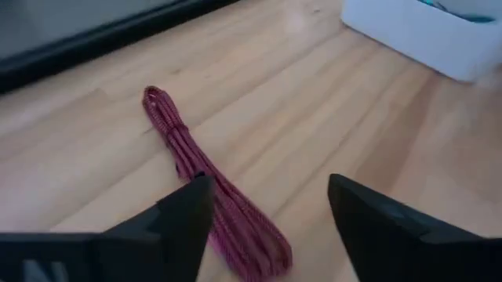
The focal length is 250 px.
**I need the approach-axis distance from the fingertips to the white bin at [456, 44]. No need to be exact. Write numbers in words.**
one hundred seventy-nine millimetres

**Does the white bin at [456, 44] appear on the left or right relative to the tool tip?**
right

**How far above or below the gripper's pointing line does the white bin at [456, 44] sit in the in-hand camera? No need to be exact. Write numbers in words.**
up by sixty-three millimetres

